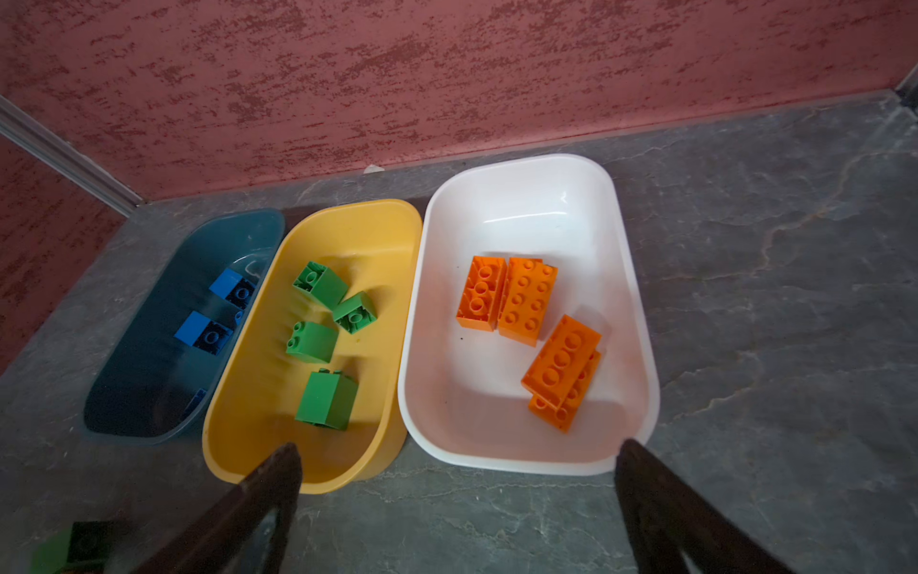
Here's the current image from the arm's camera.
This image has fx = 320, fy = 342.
### Could the robot's hand more easily wrap fully around the orange brick seen at (550, 379) than around the white tub seen at (537, 206)?
A) yes
B) no
A

### If the orange brick seen at (550, 379) stays put and the green brick seen at (326, 403) is nudged so they touch, which way is the green brick seen at (326, 403) nudged, left or right, as the camera sees it?
A) left
B) right
B

### If I exchange the positions of the green brick seen at (326, 403) and the orange brick seen at (550, 379), which way does the green brick seen at (326, 403) travel in this photo, right or left?
A) right
B) left
A

